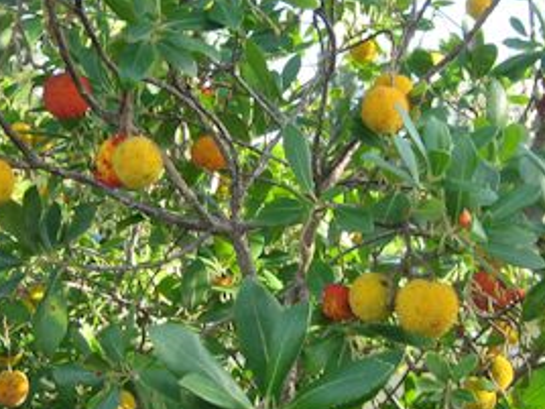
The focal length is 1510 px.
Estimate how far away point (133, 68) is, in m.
0.616
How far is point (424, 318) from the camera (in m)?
0.583
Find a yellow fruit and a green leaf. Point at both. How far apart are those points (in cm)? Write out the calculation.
Yellow fruit: at (428, 308), depth ≈ 58.2 cm
Green leaf: at (269, 334), depth ≈ 55.2 cm
Offset in the image plane ≈ 6.3 cm
Depth offset = 58.2 - 55.2 = 3.0 cm
Straight-line distance = √(offset in the image plane² + depth offset²) = √(6.3² + 3.0²) = 7.0 cm
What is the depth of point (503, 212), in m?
0.593
